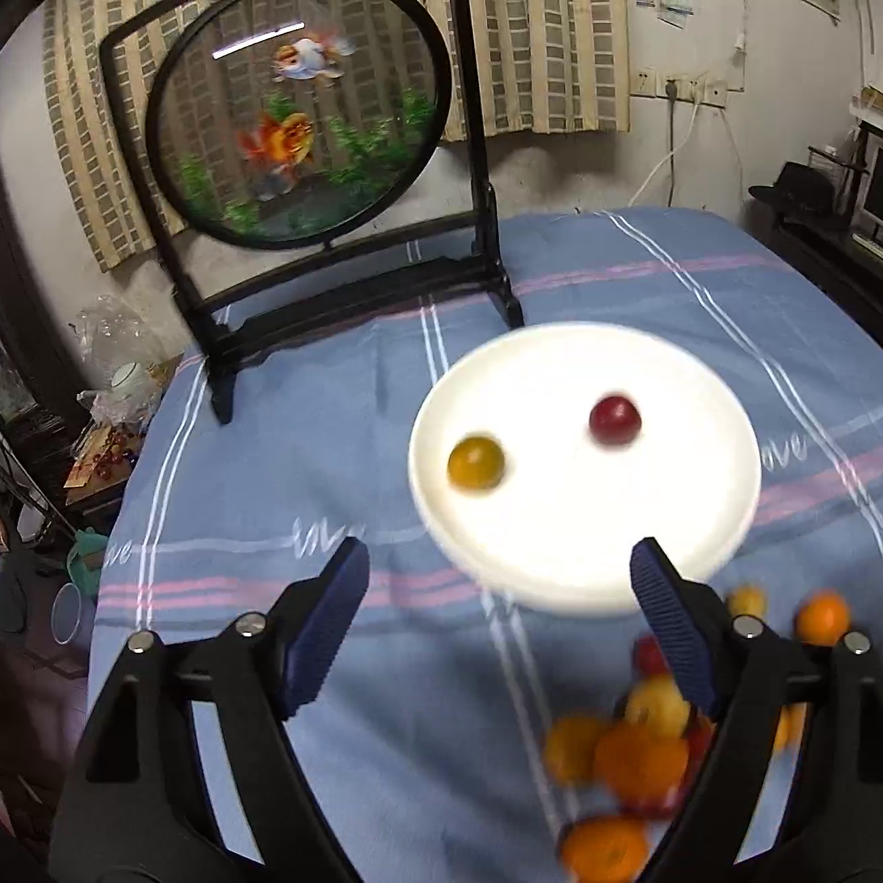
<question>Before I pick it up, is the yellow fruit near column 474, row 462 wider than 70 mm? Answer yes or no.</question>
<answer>No</answer>
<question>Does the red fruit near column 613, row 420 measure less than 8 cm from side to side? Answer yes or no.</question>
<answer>Yes</answer>
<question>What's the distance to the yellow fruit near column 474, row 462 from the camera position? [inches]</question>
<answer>11.0 in</answer>
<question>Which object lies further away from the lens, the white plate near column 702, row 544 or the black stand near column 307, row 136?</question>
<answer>The black stand</answer>
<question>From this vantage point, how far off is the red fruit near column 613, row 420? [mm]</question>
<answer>289 mm</answer>
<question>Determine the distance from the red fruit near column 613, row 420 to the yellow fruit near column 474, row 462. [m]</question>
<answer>0.103 m</answer>
